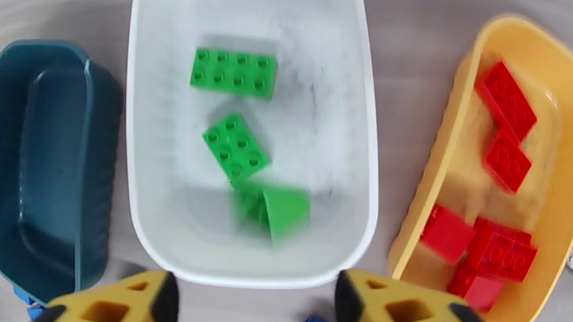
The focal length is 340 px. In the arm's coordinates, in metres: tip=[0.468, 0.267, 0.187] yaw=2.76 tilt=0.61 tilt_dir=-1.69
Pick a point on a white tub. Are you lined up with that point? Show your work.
White tub: at (152, 19)
Spot straight below the gripper: (305, 208)
Offset right in the picture ≈ -0.108 m
Offset up in the picture ≈ 0.142 m
Picture right, in the arm's axes = (cos(yaw), sin(yaw)) = (cos(2.76), sin(2.76)) = (-0.928, 0.372)
Picture up, in the arm's axes = (-sin(yaw), cos(yaw)) = (-0.372, -0.928)
Move = offset right × picture right + offset up × picture up = -0.108 × (-0.928, 0.372) + 0.142 × (-0.372, -0.928) = (0.047, -0.172) m
New position = tip + move = (0.468, 0.267) + (0.047, -0.172) = (0.515, 0.095) m
Distance to move = √(0.047² + (-0.172)²) = 0.178 m
Lined up (within 0.02 m)? 0.178 ≥ 0.02, so no
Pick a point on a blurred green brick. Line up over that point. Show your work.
Blurred green brick: at (277, 209)
Spot straight below the gripper: (305, 208)
Offset right in the picture ≈ -0.020 m
Offset up in the picture ≈ 0.001 m
Picture right, in the arm's axes = (cos(yaw), sin(yaw)) = (cos(2.76), sin(2.76)) = (-0.928, 0.372)
Picture up, in the arm's axes = (-sin(yaw), cos(yaw)) = (-0.372, -0.928)
Move = offset right × picture right + offset up × picture up = -0.020 × (-0.928, 0.372) + 0.001 × (-0.372, -0.928) = (0.018, -0.008) m
New position = tip + move = (0.468, 0.267) + (0.018, -0.008) = (0.486, 0.259) m
Distance to move = √(0.018² + (-0.008)²) = 0.01970 m
Lined up already (within 0.02 m)? 0.01970 < 0.02, so yes
